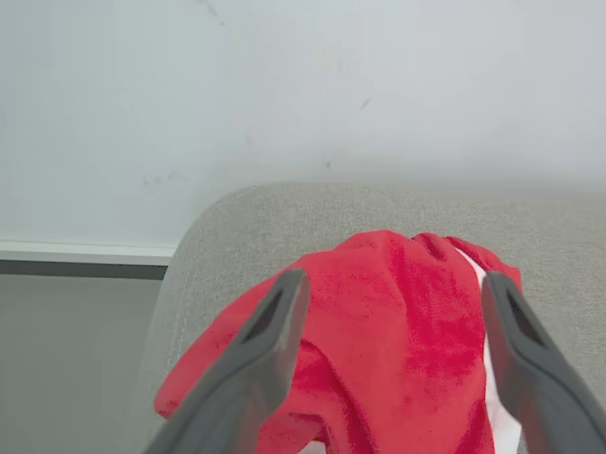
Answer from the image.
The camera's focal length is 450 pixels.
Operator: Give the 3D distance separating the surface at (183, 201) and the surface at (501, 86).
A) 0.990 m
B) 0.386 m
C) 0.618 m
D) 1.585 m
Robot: B) 0.386 m
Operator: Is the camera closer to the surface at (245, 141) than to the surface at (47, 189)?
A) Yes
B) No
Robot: A) Yes
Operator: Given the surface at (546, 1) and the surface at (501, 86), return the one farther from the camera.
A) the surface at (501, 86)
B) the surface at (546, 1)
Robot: A) the surface at (501, 86)
